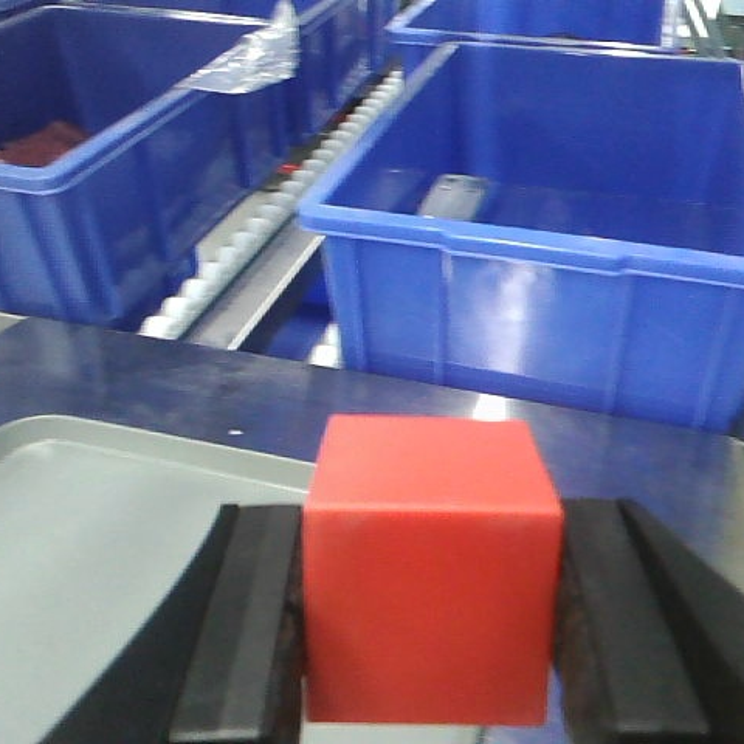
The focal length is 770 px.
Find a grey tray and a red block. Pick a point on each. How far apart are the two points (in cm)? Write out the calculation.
Grey tray: at (55, 543), depth ≈ 42.2 cm
Red block: at (430, 564), depth ≈ 10.2 cm
Gap in the image plane ≈ 21.7 cm
Depth gap = 42.2 - 10.2 = 32.0 cm
Straight-line distance = sqrt(gap in the image plane^2 + depth gap^2) = sqrt(21.7^2 + 32.0^2) = 38.7 cm
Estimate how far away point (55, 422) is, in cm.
49.2
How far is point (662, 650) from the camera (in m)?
0.088
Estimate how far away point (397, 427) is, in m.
0.122
